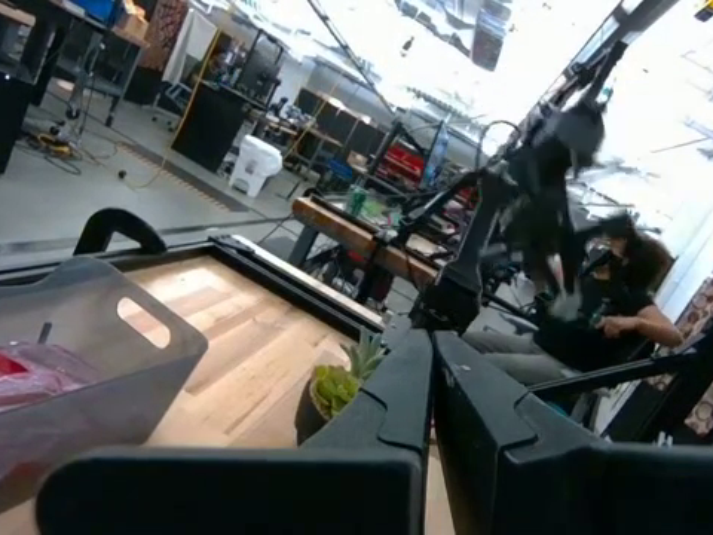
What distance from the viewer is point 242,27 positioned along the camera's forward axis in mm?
5176

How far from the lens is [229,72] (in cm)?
522.1

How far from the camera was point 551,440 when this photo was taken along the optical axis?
5.8 cm

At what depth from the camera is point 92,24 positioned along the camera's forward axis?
3.920 meters

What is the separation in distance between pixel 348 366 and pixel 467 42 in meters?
5.014

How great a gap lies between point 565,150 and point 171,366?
1.429ft

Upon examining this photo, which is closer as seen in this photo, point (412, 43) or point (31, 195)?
point (31, 195)

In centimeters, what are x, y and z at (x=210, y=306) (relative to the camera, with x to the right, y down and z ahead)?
(-18.2, 5.0, 61.7)

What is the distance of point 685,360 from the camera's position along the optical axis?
2.132ft

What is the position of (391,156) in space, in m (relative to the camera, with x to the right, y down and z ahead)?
(0.271, -0.843, 3.668)

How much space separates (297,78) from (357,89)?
2.134 feet

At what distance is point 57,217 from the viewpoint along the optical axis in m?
2.792

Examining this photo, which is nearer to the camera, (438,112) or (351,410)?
(351,410)

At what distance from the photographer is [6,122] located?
2.828 meters

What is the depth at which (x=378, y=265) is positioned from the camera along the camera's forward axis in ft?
5.908

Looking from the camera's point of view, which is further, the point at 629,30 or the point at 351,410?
the point at 629,30

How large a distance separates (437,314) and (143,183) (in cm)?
396.4

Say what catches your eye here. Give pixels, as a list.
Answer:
- person (626,290)
